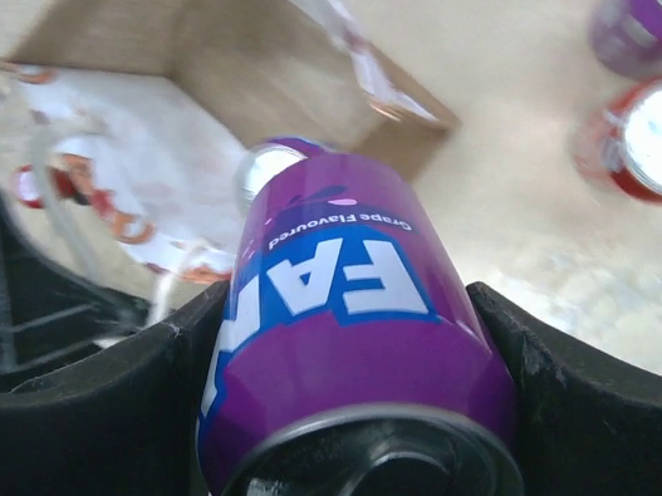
Input: distance camera the spot at (349,136)
Use metres. Leave out the unit.
Output: 0.381
Input: What distance separates the spot at (408,3) from the camera, in metres? Leave out the unit.
Output: 0.353
Input: In three-dimensional space, how far apart are the spot at (584,460) and the spot at (207,348), in metres? Leave out the unit.
Output: 0.084
Input: How far away from the viewer does the spot at (153,397) sit, in metres? Leave out the unit.
Output: 0.091
Input: Which has the larger distance to the camera, the spot at (207,348) or the spot at (357,440)?
Output: spot at (207,348)
